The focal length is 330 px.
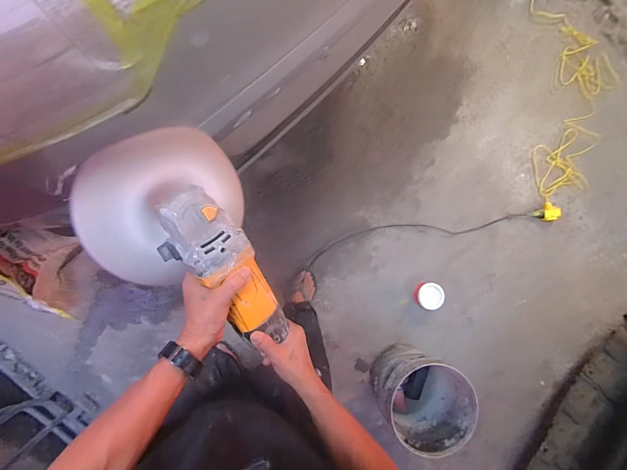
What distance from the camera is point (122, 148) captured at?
43.4cm

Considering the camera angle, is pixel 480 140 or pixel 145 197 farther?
pixel 480 140

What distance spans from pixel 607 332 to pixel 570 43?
4.327 ft

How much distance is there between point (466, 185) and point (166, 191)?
1328 millimetres

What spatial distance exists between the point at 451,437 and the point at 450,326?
1.393ft

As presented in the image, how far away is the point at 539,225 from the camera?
1.492 metres

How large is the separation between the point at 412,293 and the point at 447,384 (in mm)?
352

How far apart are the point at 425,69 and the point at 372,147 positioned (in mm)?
443

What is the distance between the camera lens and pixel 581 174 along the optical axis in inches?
59.70

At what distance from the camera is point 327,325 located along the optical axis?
53.50 inches

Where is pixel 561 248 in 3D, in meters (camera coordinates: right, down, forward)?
(1.138, 0.063, 1.516)

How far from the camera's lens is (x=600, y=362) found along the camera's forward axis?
1311 mm

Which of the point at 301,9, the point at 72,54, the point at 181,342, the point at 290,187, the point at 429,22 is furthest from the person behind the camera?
the point at 429,22

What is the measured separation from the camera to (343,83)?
1.405m

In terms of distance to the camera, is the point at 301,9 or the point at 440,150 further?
the point at 440,150

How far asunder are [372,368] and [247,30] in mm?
1245

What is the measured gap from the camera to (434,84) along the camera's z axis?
147.0 centimetres

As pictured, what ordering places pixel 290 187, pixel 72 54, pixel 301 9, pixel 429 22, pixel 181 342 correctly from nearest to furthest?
pixel 72 54, pixel 181 342, pixel 301 9, pixel 290 187, pixel 429 22

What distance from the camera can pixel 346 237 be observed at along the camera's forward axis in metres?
1.368

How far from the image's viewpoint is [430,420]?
1206 mm

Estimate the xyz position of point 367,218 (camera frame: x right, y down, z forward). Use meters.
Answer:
(0.229, -0.069, 1.400)

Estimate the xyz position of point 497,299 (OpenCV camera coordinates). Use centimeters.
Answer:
(80.0, 27.8, 144.5)

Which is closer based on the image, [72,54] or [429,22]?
[72,54]
